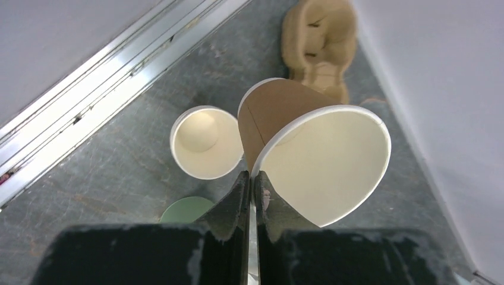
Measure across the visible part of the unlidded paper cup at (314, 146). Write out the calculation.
True size ≈ 11.1 cm
Opposite edges: (245, 95), (372, 190)
Size in pixels = √((372 - 245)² + (190 - 95)²) = 159 px
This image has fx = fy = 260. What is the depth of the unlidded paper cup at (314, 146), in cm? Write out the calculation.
Depth = focal length · true size / size in pixels = 260 · 11.1 / 159 = 18.2 cm
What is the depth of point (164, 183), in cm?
41.9
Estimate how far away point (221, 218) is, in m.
0.080
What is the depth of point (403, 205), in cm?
64.3
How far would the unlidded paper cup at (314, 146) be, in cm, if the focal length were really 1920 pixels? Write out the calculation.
Depth = focal length · true size / size in pixels = 1920 · 11.1 / 159 = 134.0 cm
